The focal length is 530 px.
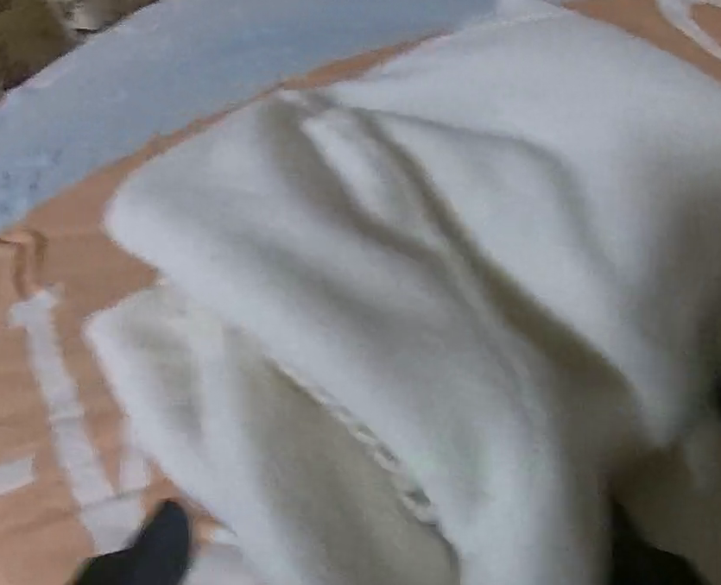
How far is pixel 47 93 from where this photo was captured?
348 millimetres

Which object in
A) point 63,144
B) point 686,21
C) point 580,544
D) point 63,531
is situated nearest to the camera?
point 580,544

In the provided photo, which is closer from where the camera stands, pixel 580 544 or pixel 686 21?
pixel 580 544

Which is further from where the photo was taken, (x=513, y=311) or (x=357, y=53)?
(x=357, y=53)

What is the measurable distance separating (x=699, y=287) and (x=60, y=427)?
0.591 ft

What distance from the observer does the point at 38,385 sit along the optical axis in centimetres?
16.3

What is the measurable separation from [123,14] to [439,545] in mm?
708

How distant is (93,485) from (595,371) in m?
0.135

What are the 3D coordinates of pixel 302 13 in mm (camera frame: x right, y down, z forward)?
(-37, -177, 301)

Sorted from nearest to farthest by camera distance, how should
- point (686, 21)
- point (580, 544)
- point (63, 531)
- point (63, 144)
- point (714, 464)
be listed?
point (580, 544), point (714, 464), point (63, 531), point (686, 21), point (63, 144)

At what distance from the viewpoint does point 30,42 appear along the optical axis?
569 mm

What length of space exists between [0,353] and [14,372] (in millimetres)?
19

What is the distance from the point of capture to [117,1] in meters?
0.553

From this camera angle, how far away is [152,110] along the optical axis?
262 millimetres

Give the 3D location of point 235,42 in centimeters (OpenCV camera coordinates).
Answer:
(-7.6, -15.4, 29.3)

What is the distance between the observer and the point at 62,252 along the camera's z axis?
20.9cm

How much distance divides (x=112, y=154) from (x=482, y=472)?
242 millimetres

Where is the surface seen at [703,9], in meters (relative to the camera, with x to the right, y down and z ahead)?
(0.199, -0.177, 0.236)

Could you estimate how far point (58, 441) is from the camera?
145 millimetres

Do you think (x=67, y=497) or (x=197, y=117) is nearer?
(x=67, y=497)

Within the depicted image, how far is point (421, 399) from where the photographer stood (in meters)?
0.090

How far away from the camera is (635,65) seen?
0.119m

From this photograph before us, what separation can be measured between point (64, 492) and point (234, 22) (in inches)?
11.90
